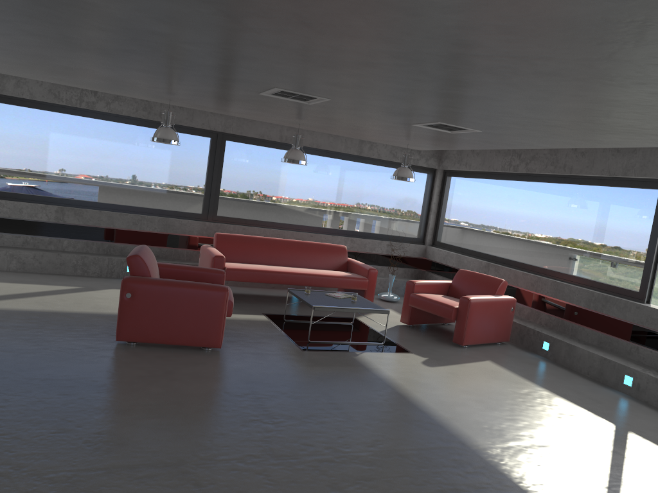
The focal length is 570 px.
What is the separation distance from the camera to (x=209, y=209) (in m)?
9.46

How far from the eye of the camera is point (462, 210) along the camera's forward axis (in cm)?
1041

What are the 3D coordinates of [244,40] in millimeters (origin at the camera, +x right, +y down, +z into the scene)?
(-533, -1298, 3593)

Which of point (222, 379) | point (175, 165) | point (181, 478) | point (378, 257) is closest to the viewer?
point (181, 478)

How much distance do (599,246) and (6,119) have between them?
27.8ft

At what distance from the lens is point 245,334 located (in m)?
6.56

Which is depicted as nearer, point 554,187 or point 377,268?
point 554,187

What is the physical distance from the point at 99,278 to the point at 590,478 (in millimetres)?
6929

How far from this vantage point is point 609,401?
5999 millimetres

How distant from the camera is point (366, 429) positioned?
440 centimetres

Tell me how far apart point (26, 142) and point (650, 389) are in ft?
28.8

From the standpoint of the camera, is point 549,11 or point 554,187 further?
point 554,187

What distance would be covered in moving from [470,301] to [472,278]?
3.44ft

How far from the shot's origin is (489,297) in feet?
24.8

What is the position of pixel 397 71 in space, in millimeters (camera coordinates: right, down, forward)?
(462, -1183, 3851)

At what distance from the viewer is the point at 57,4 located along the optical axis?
3362mm

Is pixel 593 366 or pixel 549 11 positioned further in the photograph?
pixel 593 366

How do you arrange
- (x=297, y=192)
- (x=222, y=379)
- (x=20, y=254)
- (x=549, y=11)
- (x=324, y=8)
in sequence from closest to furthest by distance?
(x=549, y=11) < (x=324, y=8) < (x=222, y=379) < (x=20, y=254) < (x=297, y=192)

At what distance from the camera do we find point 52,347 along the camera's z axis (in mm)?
5230

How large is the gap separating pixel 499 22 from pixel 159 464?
121 inches

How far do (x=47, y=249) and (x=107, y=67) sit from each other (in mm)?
4157

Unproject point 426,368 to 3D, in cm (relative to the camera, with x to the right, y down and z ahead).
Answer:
(107, 134, 624)

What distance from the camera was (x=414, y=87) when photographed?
4.32 metres
